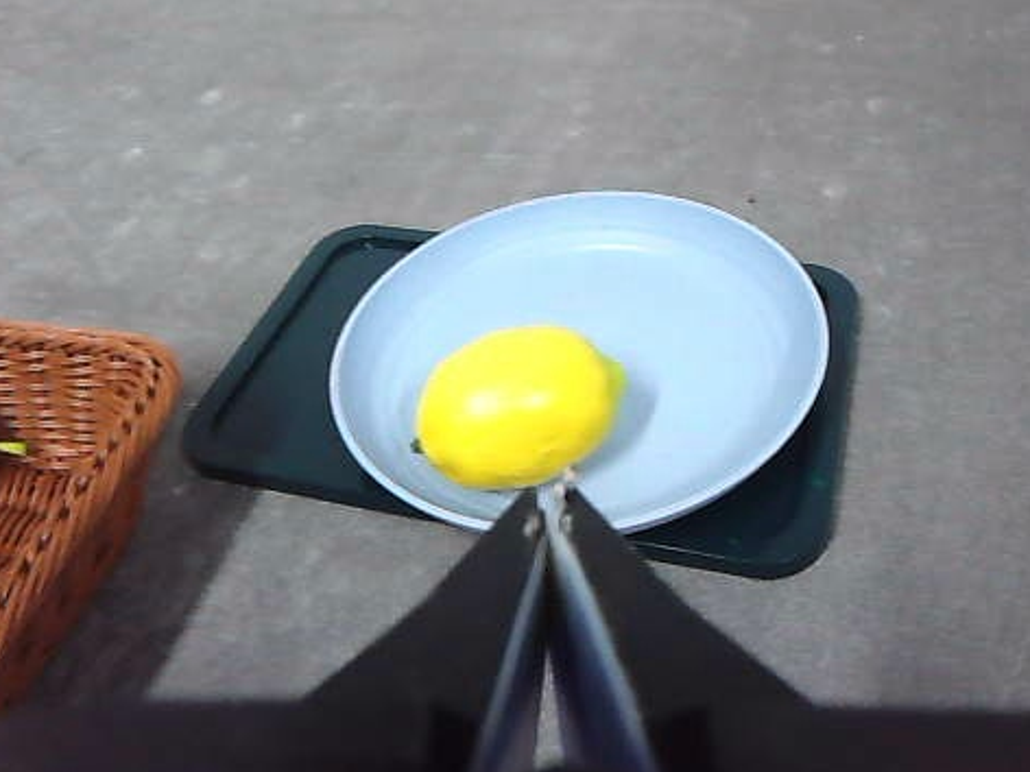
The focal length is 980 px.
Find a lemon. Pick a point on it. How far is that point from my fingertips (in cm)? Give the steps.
Where the fingertips would meet: pixel (557, 560), depth ~ 12.3 cm
Lemon: pixel (520, 402), depth ~ 33.7 cm
Ahead = object depth - fingertip depth = 33.7 - 12.3 = 21.4 cm
Right of the fingertips ~ -1.1 cm
Down from the fingertips ~ -0.3 cm
Straight-line distance = sqrt(ahead**2 + right**2 + down**2) = sqrt(21.4**2 + (-1.1)**2 + (-0.3)**2) = 21.4 cm
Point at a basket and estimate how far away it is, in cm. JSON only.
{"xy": [25, 555], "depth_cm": 30.7}
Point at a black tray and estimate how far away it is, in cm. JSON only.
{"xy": [262, 430], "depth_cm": 41.6}
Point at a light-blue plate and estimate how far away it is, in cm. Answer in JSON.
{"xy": [679, 288], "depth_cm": 43.3}
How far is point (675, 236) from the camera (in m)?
0.448
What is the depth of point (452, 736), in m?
0.068
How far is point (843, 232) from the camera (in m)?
0.471
